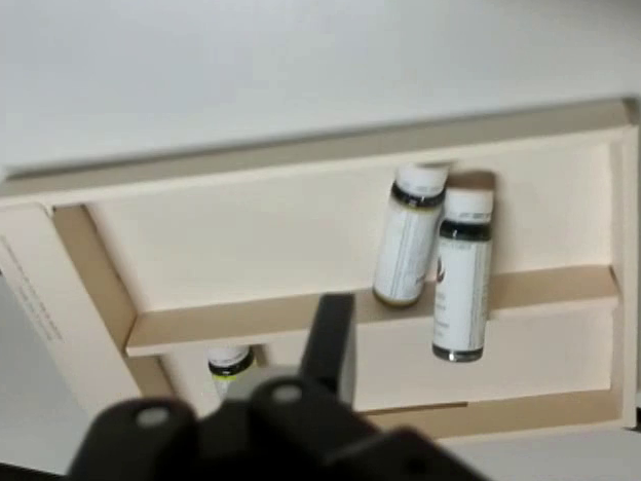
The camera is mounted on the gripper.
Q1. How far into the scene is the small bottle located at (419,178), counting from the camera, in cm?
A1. 31.7

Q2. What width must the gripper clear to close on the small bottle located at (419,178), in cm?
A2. 2.2

